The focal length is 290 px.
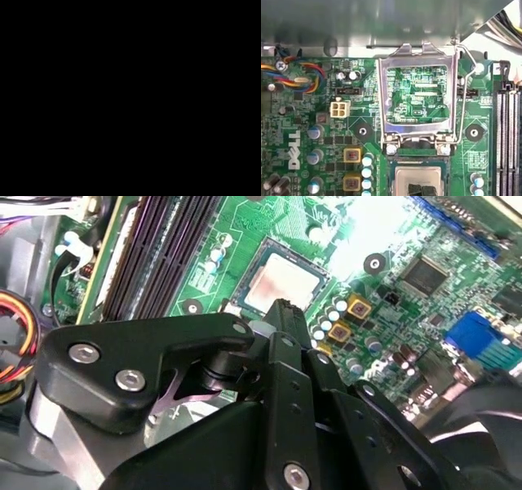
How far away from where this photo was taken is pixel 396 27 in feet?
0.438

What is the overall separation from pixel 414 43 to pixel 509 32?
60 mm

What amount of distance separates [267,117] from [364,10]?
0.129 m

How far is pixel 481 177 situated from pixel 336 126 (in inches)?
4.07

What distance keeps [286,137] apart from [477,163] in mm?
131

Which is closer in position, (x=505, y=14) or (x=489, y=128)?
(x=505, y=14)

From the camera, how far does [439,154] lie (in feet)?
0.632

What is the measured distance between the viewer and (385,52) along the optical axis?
190 mm

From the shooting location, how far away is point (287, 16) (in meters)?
0.116

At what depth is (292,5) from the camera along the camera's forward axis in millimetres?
100

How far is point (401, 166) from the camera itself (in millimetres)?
191

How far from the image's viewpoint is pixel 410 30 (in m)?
0.141

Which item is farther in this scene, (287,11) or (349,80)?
(349,80)

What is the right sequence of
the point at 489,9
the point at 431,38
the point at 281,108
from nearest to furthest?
the point at 489,9
the point at 431,38
the point at 281,108

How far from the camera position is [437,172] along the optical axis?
19.0 cm

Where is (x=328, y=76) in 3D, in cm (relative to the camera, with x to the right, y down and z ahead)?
(-4.2, -1.5, 19.5)

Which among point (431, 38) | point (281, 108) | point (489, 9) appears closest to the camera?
point (489, 9)

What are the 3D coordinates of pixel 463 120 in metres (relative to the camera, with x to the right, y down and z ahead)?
(0.049, 0.015, 0.192)

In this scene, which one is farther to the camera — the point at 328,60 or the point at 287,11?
the point at 328,60

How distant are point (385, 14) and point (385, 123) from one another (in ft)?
0.299

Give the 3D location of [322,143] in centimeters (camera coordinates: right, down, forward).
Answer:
(-4.7, 3.1, 19.8)

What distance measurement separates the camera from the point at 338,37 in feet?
0.542

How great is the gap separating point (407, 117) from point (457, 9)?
0.105m
